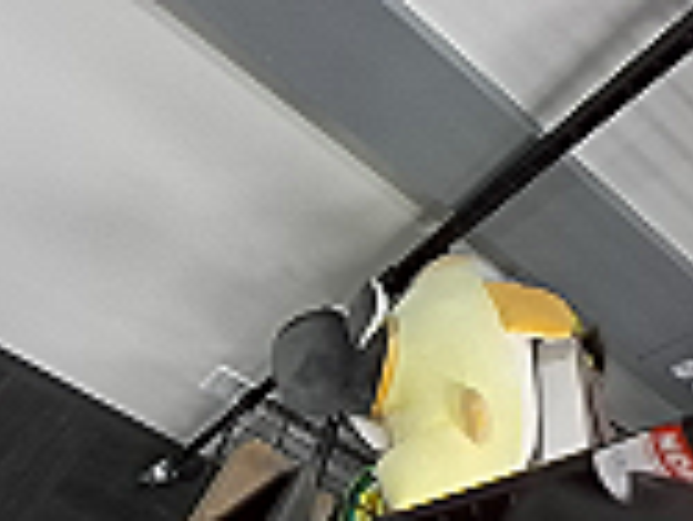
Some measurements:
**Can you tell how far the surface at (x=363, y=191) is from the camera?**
613 mm

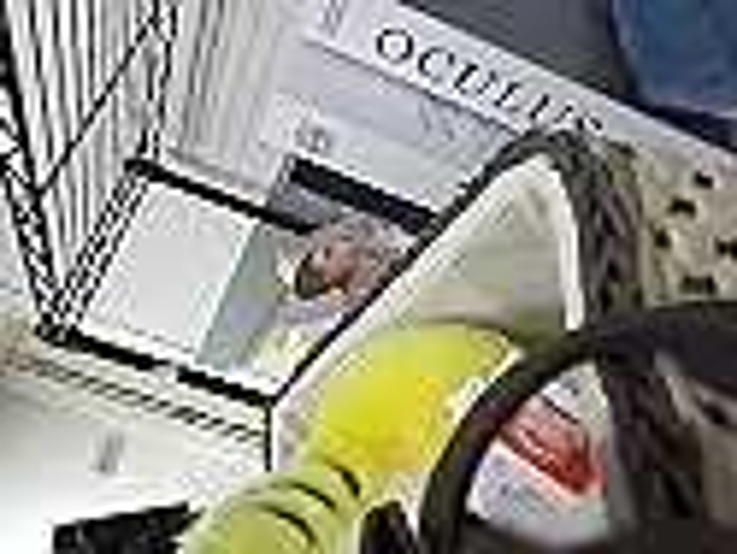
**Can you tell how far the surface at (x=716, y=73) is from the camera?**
257 mm

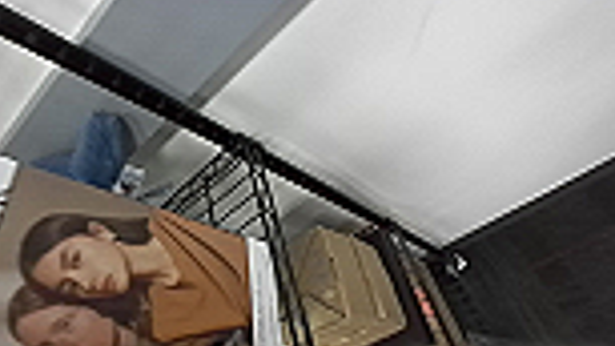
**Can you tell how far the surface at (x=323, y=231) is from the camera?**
645 mm

